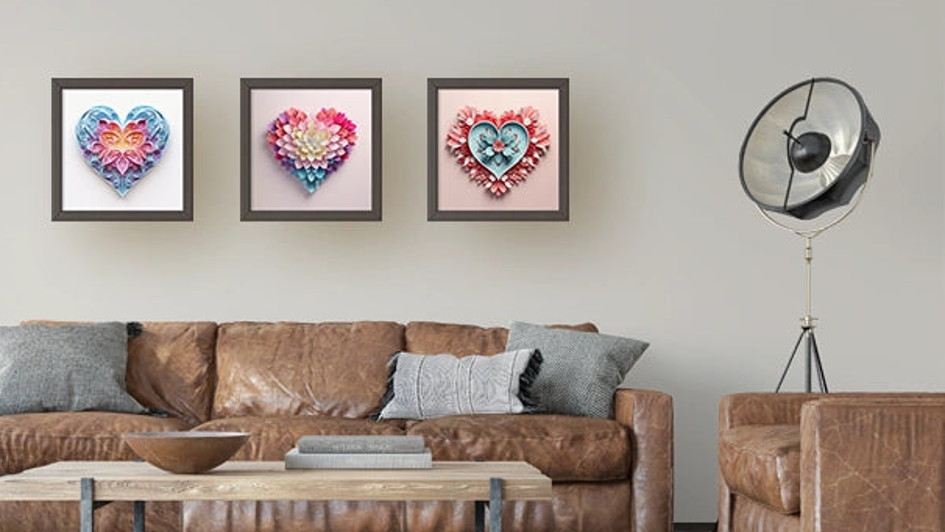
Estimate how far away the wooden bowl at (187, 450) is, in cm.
292.6
